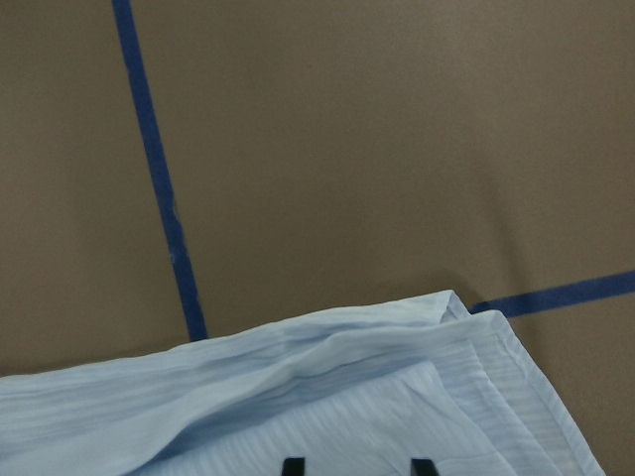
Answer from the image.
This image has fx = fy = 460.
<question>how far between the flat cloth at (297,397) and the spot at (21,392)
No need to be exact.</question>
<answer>144 mm</answer>
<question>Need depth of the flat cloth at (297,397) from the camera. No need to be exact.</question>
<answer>219 mm</answer>
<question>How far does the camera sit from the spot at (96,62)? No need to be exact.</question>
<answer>241 mm</answer>
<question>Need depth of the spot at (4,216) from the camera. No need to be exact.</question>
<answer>246 mm</answer>
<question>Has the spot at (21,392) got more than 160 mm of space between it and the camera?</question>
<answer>yes</answer>
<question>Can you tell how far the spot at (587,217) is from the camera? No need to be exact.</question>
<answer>208 mm</answer>
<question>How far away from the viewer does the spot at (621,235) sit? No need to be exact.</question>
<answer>206 mm</answer>
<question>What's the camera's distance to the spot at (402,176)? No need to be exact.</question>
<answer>220 mm</answer>
